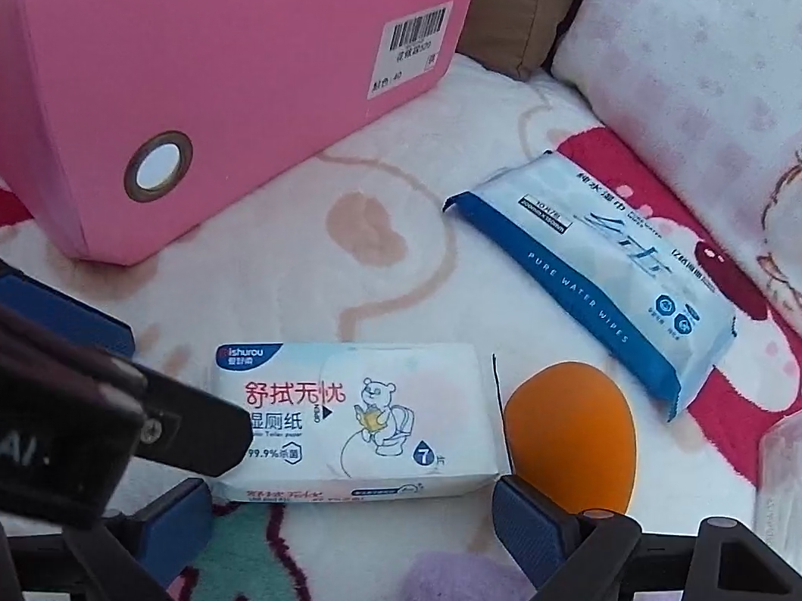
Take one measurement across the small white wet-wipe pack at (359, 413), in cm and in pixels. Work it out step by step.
Actual size ≈ 4.4 cm
Edge pixels: (359, 343), (361, 500)
Size in the image = √((361 − 359)² + (500 − 343)²) = 157 px
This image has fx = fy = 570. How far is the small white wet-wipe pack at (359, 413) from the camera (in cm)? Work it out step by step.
Depth = focal length × actual size / size in the image = 570 × 4.4 / 157 = 16.0 cm
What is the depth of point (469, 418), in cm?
15.7
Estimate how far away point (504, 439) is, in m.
0.160
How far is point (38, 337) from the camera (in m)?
0.071
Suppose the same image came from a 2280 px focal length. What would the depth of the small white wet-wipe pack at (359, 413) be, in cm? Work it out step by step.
Depth = focal length × actual size / size in the image = 2280 × 4.4 / 157 = 63.9 cm
